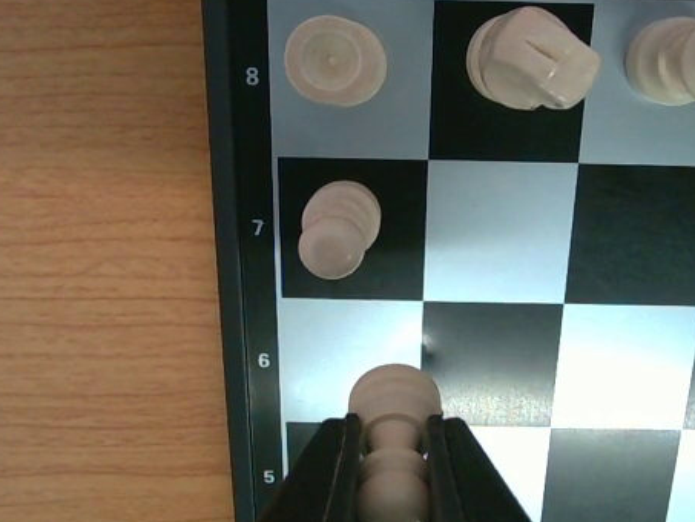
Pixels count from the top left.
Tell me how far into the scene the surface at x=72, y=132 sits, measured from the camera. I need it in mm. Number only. 145
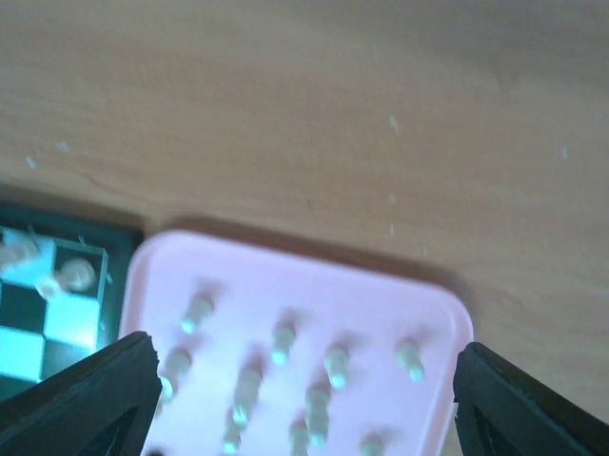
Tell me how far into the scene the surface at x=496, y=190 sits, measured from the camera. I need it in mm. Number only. 233
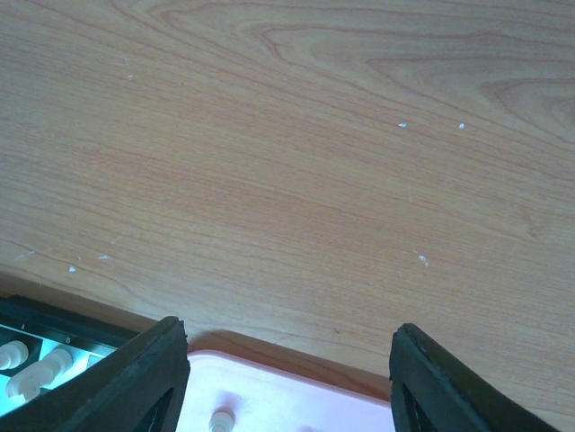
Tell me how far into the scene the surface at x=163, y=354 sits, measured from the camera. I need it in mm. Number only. 78
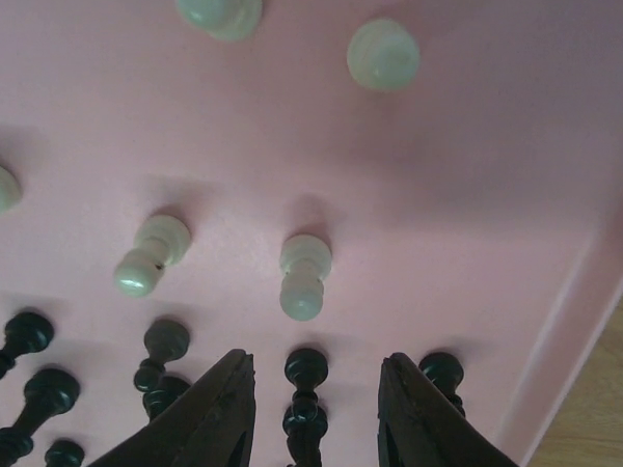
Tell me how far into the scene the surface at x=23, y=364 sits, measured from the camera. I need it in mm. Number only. 157
